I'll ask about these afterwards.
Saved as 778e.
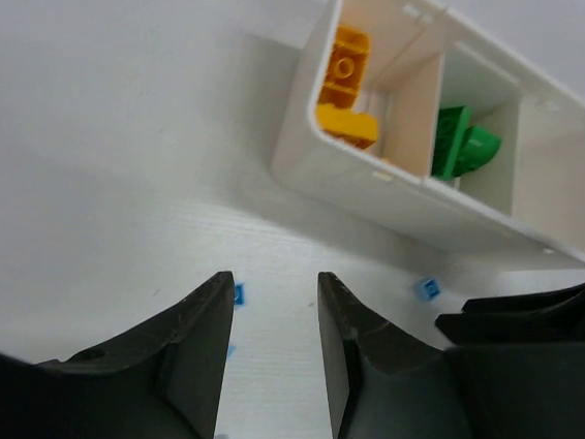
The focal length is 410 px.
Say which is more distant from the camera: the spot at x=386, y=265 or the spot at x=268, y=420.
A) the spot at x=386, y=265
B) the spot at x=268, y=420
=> A
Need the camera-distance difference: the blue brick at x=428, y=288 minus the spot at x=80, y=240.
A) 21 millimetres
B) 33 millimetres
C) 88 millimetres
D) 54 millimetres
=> C
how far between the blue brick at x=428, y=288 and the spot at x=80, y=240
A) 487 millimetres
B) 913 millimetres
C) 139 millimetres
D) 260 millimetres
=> D
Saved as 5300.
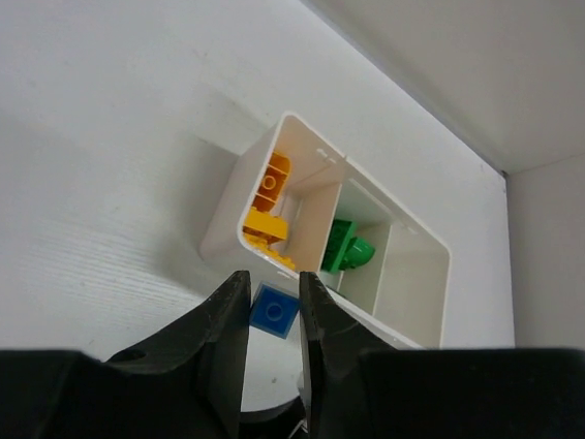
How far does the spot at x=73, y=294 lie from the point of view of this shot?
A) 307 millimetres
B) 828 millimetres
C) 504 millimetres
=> A
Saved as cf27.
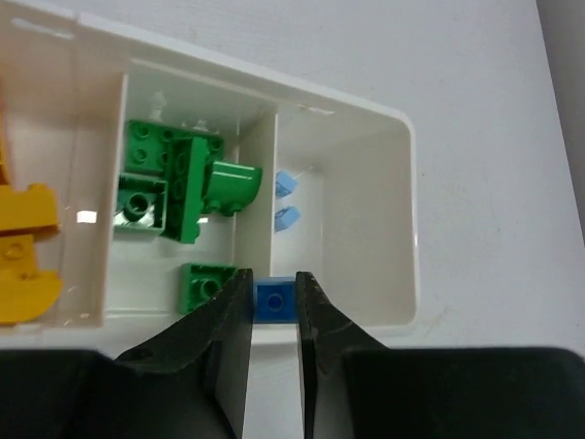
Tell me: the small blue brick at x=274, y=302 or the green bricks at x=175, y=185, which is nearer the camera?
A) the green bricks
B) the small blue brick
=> B
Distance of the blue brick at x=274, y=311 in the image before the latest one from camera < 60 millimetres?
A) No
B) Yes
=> A
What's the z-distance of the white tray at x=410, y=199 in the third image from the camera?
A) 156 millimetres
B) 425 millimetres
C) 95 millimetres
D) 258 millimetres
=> D
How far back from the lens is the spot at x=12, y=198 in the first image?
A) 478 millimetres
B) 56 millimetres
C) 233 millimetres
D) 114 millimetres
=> C
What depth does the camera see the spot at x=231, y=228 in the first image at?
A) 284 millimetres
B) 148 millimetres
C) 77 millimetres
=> A
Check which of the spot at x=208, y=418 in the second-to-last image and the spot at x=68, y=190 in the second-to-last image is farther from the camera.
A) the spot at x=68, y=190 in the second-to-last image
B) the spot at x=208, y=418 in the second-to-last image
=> A
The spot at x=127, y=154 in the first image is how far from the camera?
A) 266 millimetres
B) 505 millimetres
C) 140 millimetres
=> A
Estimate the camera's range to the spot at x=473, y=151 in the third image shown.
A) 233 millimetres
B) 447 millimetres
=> B
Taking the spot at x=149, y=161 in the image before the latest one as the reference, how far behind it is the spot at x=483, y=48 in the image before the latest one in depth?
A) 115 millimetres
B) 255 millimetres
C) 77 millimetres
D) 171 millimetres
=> B
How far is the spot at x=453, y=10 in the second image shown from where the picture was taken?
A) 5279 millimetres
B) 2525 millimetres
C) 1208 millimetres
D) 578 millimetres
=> D
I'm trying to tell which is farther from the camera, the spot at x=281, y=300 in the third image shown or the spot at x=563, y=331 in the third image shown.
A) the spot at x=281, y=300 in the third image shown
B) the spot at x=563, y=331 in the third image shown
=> B
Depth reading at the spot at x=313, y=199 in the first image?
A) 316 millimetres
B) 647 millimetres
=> A
